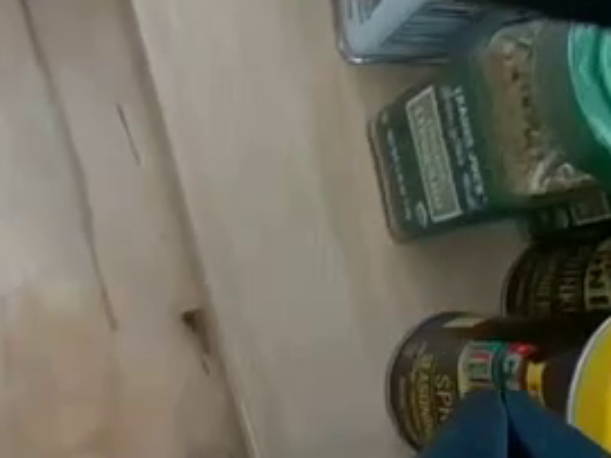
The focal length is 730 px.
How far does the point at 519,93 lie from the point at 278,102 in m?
0.09

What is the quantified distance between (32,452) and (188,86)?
4.92 inches

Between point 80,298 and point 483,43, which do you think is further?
point 80,298

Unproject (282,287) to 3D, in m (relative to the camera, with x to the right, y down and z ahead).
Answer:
(-0.006, 0.018, 0.226)

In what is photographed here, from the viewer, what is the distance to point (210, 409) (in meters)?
0.26

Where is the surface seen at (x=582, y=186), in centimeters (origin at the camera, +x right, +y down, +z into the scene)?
(6.2, -1.0, 15.7)

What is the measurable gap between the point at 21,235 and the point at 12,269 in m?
0.01

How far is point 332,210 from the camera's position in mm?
233

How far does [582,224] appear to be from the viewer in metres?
0.22

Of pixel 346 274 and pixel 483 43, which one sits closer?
pixel 483 43

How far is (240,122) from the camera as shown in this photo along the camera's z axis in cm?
23.0

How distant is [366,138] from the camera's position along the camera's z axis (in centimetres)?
24.1

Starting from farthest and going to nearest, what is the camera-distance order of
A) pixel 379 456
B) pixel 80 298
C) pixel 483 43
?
pixel 80 298 > pixel 379 456 > pixel 483 43

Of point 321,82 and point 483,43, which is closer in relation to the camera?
point 483,43

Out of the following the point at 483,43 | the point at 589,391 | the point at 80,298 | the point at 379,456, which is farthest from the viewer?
the point at 80,298

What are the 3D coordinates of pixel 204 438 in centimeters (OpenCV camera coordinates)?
(-3.5, 7.3, 25.7)

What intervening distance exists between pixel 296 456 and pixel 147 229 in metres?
0.10

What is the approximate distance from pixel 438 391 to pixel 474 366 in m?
0.02

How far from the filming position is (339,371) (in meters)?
0.23

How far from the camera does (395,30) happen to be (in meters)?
0.22

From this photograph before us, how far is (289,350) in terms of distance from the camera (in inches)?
8.81

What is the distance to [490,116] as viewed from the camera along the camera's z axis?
0.17 m

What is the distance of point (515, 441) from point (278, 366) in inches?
5.73
